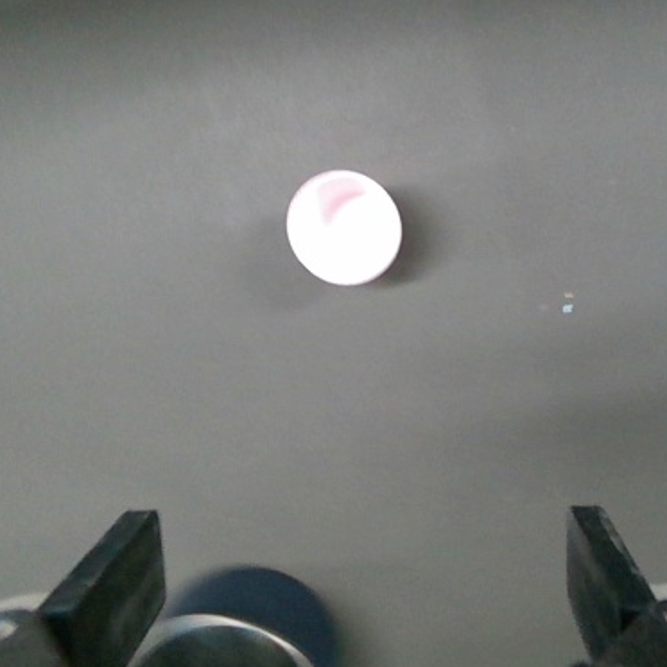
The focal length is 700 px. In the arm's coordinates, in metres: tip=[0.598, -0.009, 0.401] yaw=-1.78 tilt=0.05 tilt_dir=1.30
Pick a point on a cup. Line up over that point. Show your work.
Cup: pixel (346, 228)
Going straight down, the gripper lands at: (422, 324)
Offset right in the image ≈ -0.057 m
Offset up in the image ≈ 0.079 m
Image right, in the arm's axes = (cos(yaw), sin(yaw)) = (cos(-1.78), sin(-1.78)) = (-0.208, -0.978)
Image up, in the arm's axes = (-sin(yaw), cos(yaw)) = (0.978, -0.208)
Move = offset right × image right + offset up × image up = -0.057 × (-0.208, -0.978) + 0.079 × (0.978, -0.208) = (0.089, 0.039) m
Goal = tip + move = (0.598, -0.009) + (0.089, 0.039) = (0.687, 0.030) m
Length of the move = √(0.089² + 0.039²) = 0.097 m
Lined up already (within 0.02 m)? 0.097 ≥ 0.02, so no
